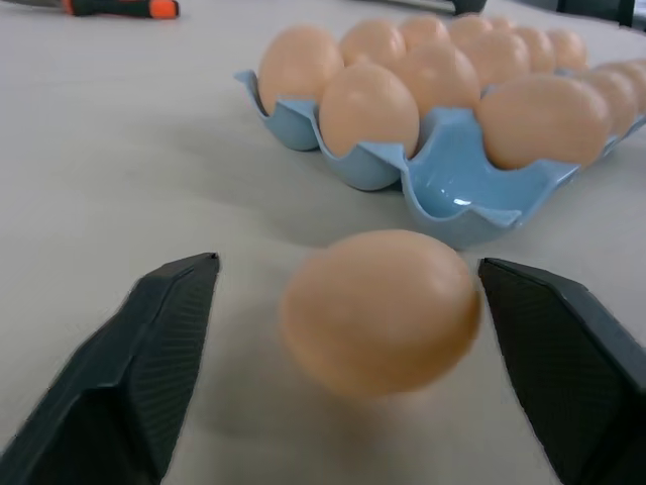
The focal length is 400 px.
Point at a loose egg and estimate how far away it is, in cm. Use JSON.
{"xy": [381, 309], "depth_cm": 8.0}
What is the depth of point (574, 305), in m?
0.069
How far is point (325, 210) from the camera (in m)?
0.164
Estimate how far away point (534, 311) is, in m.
0.079
